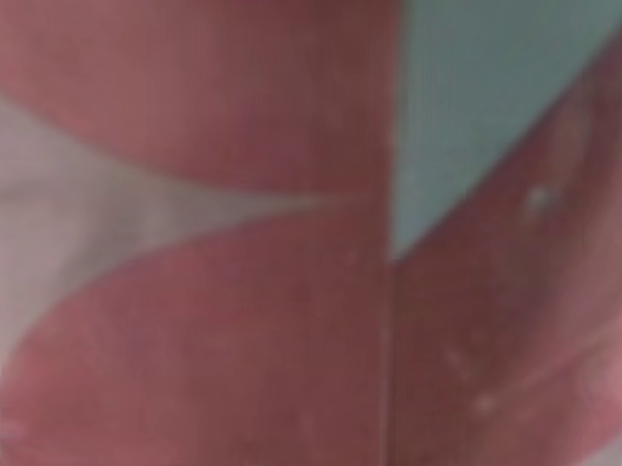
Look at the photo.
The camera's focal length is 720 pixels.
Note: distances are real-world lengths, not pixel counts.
How much is the distance from the spot at (311, 267) to the spot at (436, 77)?
15 millimeters
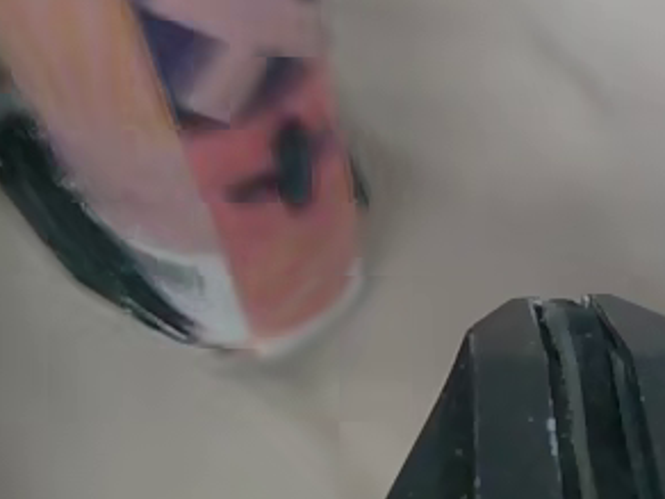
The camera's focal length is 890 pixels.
How much is the distance from the spot at (331, 468) to the spot at (524, 397)?
1) 185 millimeters 2) 274 millimeters
1)
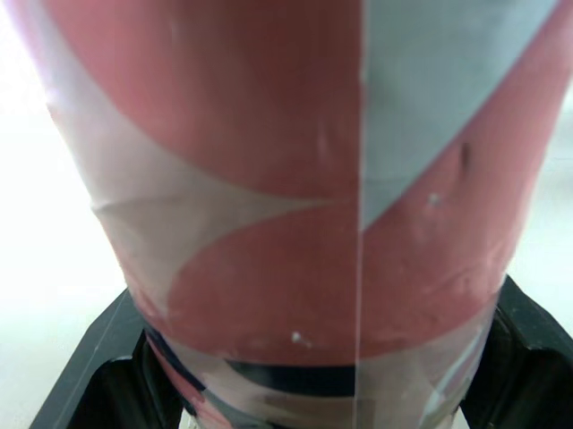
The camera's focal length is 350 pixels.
How much is the distance from the spot at (99, 340) to the spot at (411, 68)?
1) 117 millimeters 2) 202 millimeters 3) 68 millimeters 4) 39 millimeters
3)
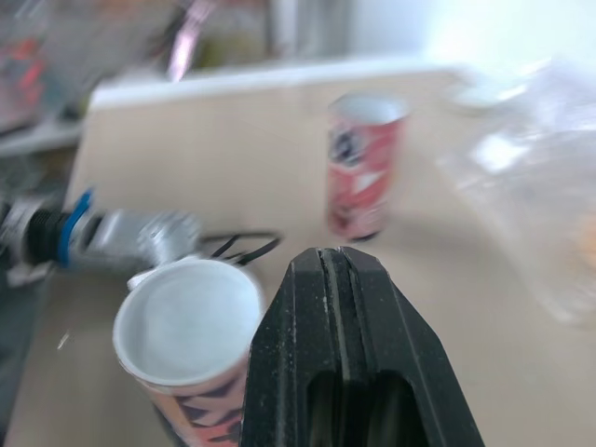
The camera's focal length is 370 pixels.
How much is the distance from the spot at (501, 183) to the spot at (27, 230)?
1) 271 millimeters 2) 498 millimeters 3) 148 millimeters 4) 915 millimeters
2)
